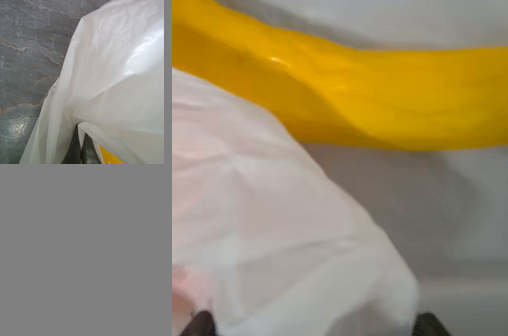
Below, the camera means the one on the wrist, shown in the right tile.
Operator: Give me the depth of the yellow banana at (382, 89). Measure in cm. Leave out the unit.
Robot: 11.7
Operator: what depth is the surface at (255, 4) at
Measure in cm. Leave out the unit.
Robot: 12.1
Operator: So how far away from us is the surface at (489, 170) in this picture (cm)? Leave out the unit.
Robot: 12.4
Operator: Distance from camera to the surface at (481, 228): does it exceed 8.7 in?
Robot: No.
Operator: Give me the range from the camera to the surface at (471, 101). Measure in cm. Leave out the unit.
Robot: 11.7
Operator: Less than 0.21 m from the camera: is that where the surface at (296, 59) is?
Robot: Yes.
